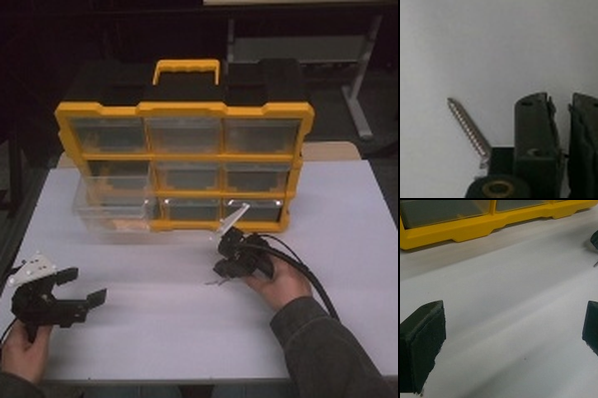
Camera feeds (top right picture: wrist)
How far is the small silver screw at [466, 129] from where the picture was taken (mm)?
120 millimeters

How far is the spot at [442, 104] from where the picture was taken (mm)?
124 millimeters

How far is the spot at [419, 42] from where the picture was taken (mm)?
130 millimeters

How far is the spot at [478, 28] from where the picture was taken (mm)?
129 millimeters

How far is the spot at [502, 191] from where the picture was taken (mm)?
69 millimeters

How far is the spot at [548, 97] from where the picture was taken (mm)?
118 millimeters

